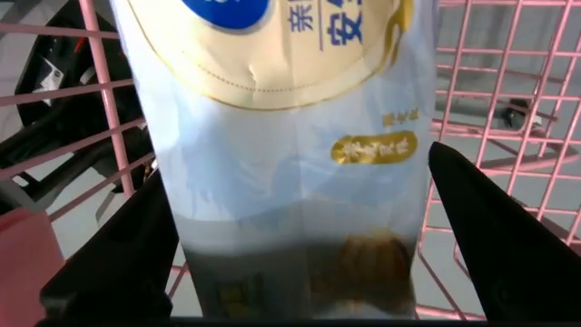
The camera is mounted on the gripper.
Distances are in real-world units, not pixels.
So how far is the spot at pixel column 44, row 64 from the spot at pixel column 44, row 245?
~72.2 cm.

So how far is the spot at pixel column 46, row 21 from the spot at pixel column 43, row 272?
~67.8 cm.

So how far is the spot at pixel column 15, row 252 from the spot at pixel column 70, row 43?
~67.0 cm.

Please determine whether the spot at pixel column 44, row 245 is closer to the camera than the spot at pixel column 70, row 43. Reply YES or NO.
YES.

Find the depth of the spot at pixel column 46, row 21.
~57.2 cm.

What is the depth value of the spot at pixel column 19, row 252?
~9.5 cm.

